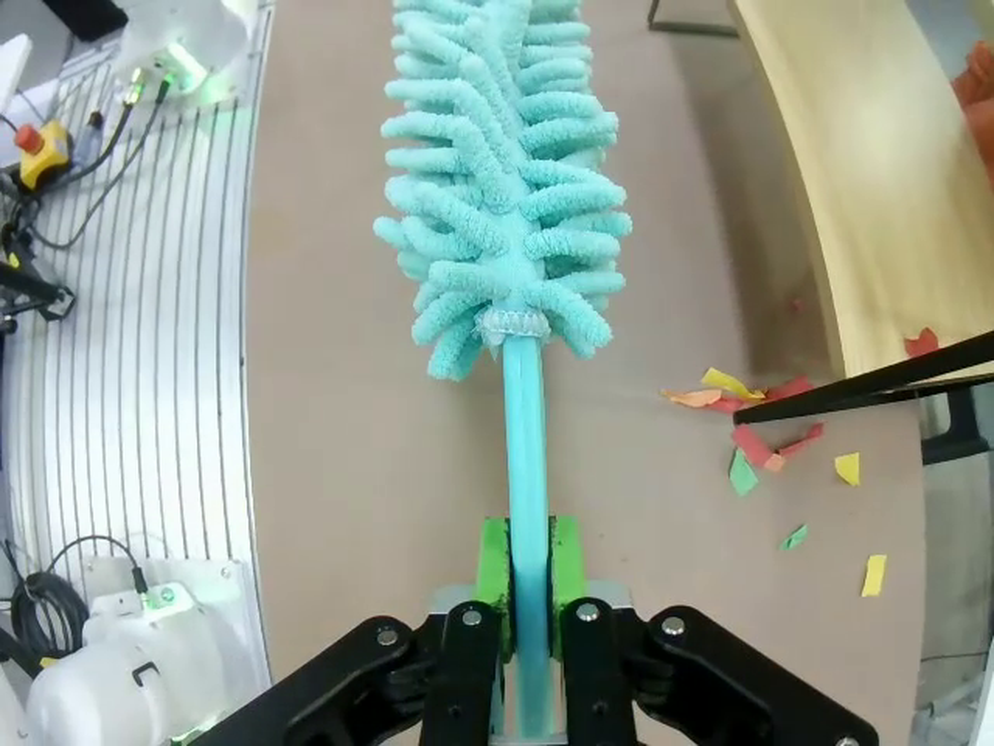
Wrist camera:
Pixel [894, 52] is 0.16m above the tabletop.
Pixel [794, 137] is 0.16m above the tabletop.
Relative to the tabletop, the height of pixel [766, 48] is 0.16m.
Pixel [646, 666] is 0.33m above the tabletop.
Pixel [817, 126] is 0.16m above the tabletop.
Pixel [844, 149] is 0.16m above the tabletop.
